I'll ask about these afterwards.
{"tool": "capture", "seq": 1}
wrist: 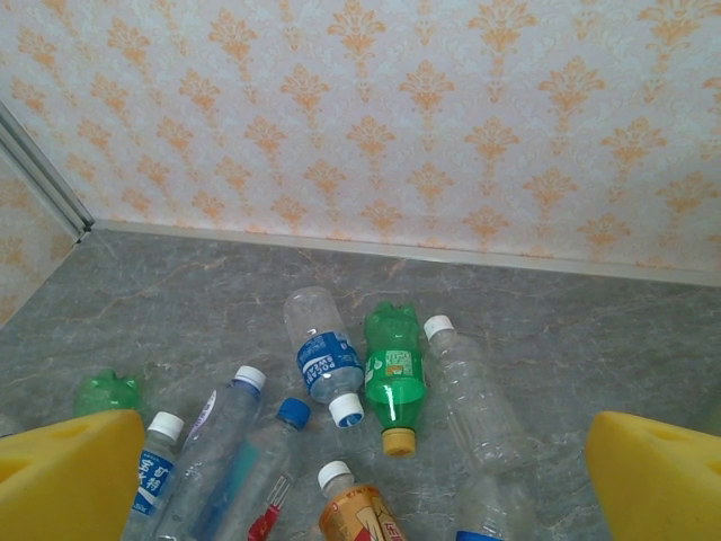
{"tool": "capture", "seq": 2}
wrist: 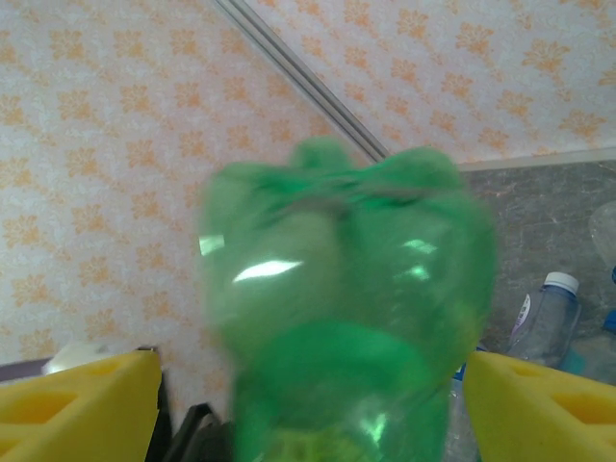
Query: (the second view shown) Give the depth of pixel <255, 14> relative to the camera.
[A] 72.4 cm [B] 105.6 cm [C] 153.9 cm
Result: A
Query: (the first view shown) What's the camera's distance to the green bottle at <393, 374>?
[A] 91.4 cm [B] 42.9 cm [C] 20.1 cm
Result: B
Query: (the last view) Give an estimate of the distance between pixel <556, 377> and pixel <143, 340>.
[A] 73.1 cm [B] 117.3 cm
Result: A
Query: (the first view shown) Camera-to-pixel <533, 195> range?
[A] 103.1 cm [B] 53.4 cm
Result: B
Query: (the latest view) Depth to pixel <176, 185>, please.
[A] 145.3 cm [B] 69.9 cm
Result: B
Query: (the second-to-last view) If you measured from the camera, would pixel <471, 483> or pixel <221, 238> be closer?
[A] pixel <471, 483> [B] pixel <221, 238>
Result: A
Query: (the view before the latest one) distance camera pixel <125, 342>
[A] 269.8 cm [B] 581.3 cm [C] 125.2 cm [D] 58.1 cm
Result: D
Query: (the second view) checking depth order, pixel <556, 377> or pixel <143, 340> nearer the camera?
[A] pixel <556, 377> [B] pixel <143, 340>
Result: A
